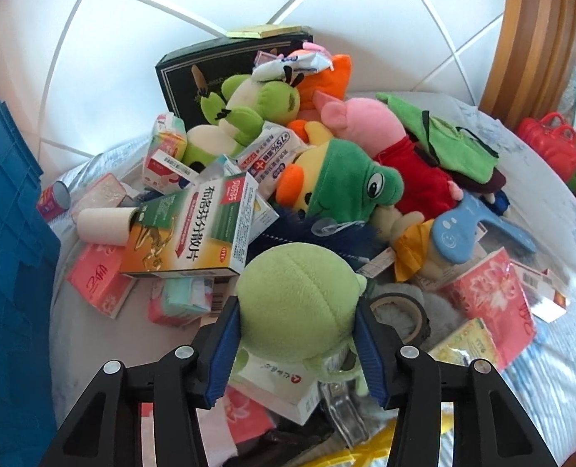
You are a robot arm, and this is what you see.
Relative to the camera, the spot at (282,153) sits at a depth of 29 centimeters.
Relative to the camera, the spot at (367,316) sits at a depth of 10 centimeters.
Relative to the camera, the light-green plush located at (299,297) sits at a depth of 11 centimeters.
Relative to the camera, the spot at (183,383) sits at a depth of 6 centimeters.
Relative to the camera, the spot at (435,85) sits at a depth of 59 centimeters.
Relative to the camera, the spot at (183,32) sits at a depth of 38 centimeters.
